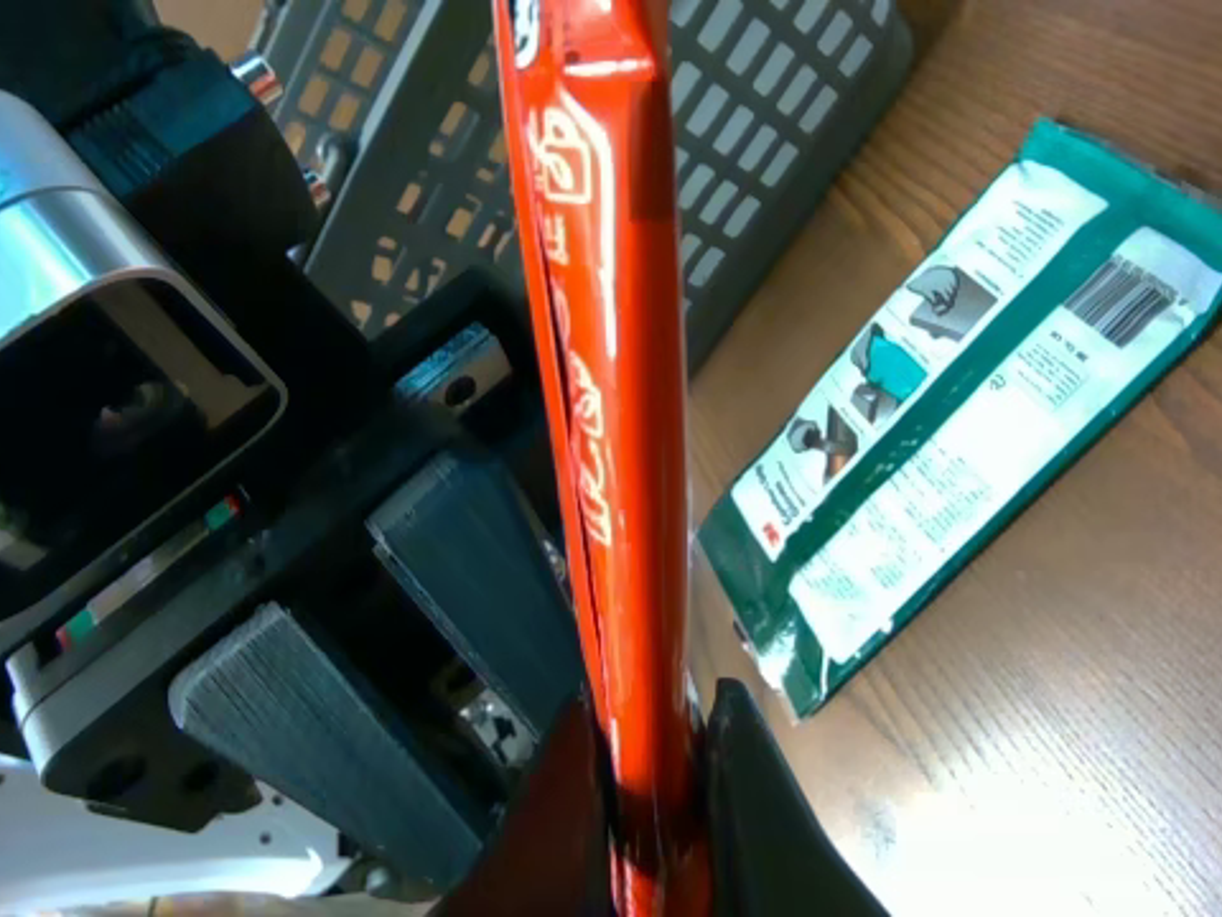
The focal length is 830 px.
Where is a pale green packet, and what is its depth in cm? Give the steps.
Position in the image: (1067, 291)
Edge pixels: (733, 608), (1168, 182)
Size in the image = sqrt((1168 - 733)^2 + (608 - 182)^2) = 609 px
True size ≈ 29.8 cm
Distance from the camera = focal length * true size / size in the image = 830 * 29.8 / 609 = 40.6 cm
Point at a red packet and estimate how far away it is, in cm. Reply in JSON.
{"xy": [581, 47], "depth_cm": 5.5}
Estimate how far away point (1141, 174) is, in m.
0.366
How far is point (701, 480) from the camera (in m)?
0.539
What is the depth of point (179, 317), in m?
0.074
